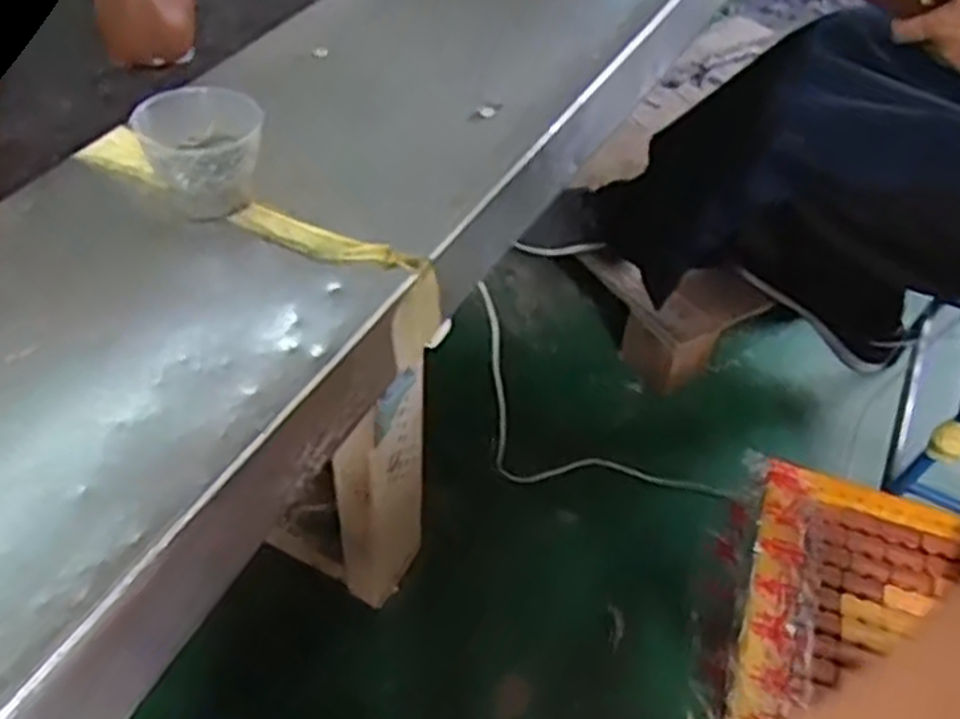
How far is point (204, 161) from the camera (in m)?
0.455
